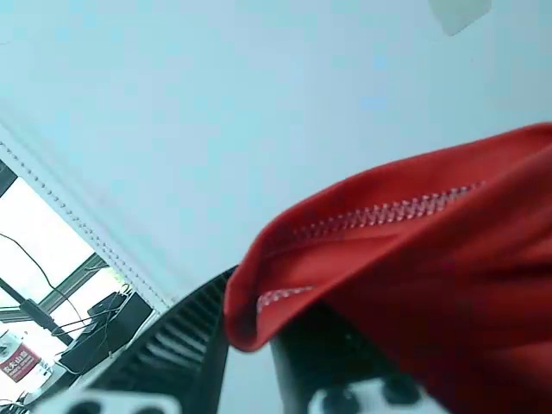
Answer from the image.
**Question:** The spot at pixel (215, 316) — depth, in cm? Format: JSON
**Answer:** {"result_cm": 10.8}

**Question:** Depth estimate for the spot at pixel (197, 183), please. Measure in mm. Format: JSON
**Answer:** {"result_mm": 512}

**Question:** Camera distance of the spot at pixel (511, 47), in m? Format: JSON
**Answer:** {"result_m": 0.464}

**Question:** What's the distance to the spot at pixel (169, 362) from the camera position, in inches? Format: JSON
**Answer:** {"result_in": 3.5}

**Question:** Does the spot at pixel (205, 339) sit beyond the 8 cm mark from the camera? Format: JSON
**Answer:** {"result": true}

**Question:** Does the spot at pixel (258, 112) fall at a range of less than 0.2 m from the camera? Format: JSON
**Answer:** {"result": false}

